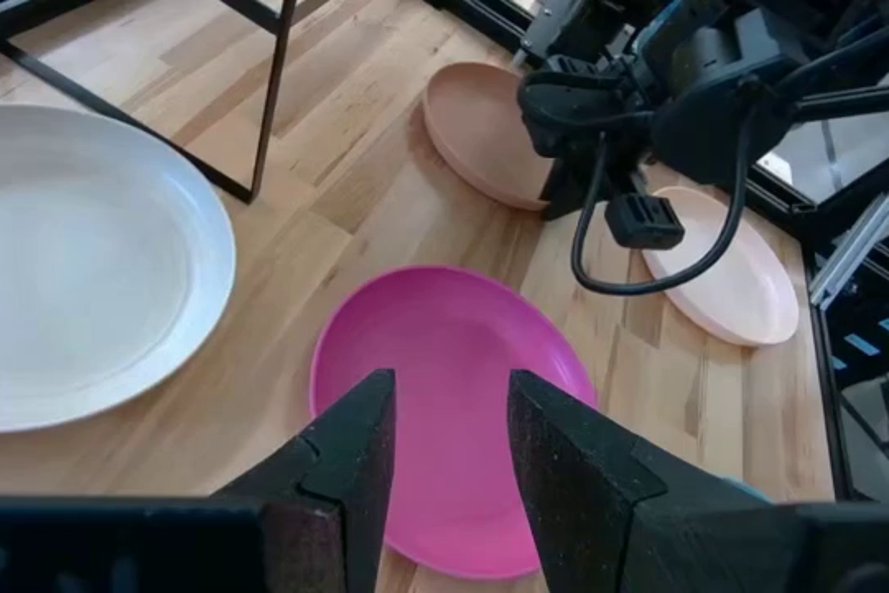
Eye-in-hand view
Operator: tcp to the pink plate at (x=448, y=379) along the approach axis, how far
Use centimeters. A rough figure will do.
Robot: 22 cm.
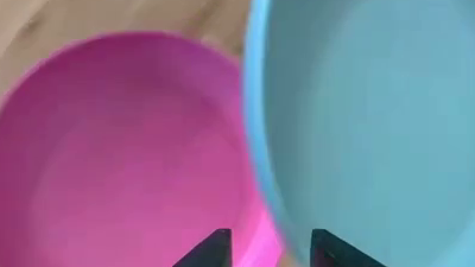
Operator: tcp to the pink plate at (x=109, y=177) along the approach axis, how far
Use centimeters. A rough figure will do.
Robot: 14 cm.
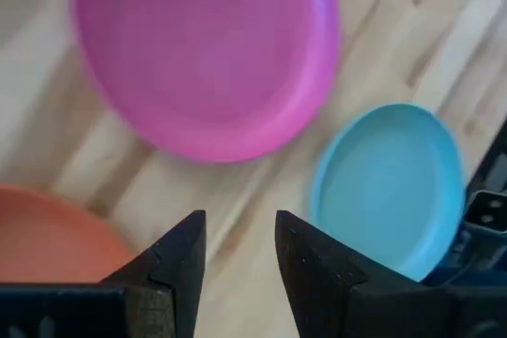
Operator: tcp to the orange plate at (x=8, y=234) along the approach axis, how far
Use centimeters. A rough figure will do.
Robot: 8 cm.
